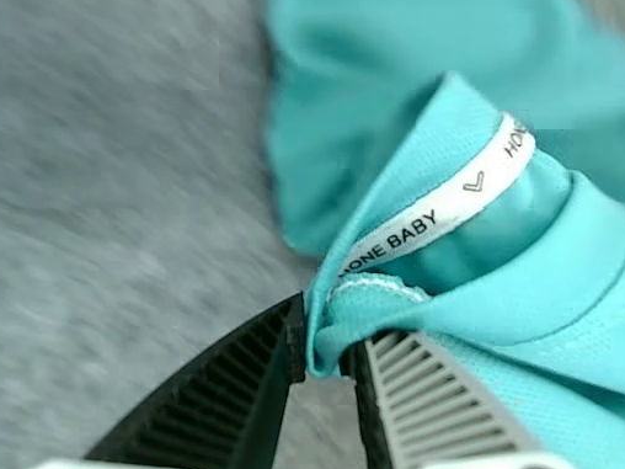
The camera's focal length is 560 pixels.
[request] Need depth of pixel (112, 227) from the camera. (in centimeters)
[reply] 18.2
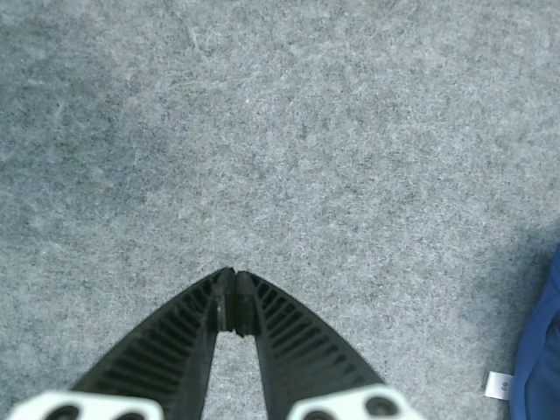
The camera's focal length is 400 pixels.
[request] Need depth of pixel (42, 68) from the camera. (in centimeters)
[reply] 18.9
